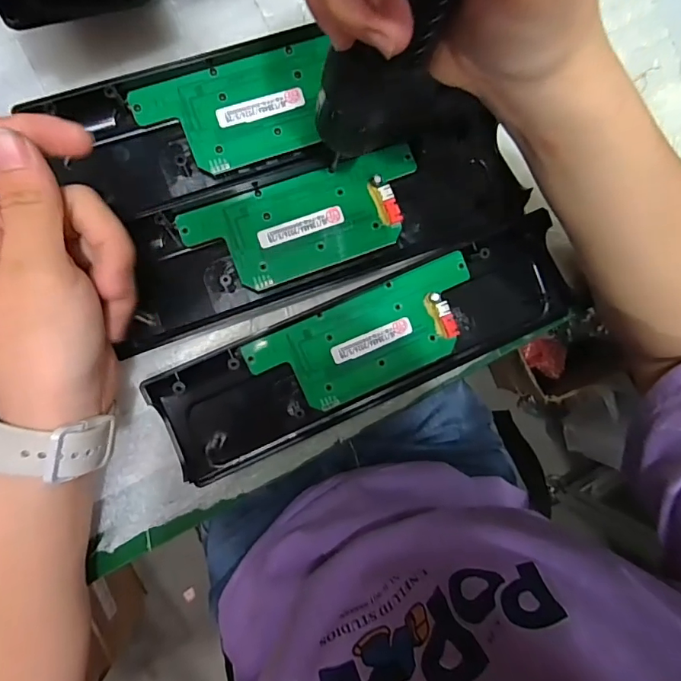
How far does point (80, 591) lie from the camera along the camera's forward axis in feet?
0.780

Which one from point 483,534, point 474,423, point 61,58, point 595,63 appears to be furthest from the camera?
point 474,423

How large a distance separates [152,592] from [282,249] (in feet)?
3.348

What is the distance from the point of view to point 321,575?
12.93 inches

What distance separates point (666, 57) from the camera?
0.306 metres

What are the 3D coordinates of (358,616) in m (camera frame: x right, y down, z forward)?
(0.011, 0.167, 0.285)

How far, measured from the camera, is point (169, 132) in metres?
0.260

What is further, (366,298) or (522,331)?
(522,331)

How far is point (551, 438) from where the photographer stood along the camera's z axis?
3.738 feet

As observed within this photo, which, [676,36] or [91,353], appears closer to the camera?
[91,353]

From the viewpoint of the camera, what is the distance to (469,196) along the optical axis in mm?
284

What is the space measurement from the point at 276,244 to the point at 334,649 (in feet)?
0.761

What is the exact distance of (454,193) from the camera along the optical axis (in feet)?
0.927

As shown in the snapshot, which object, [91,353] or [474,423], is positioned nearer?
[91,353]

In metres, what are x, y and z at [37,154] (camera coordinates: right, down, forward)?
(-0.113, -0.070, 0.177)

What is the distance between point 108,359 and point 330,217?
0.137 meters

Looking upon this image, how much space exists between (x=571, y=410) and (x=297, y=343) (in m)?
0.935

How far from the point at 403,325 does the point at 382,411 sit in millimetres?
56

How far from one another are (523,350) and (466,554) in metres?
0.753

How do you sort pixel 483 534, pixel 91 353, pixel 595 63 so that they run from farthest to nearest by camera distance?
pixel 483 534
pixel 91 353
pixel 595 63

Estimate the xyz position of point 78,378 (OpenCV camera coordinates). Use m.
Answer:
(-0.103, 0.015, 0.186)

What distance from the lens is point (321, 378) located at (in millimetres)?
269

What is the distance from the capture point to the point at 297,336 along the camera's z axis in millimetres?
266
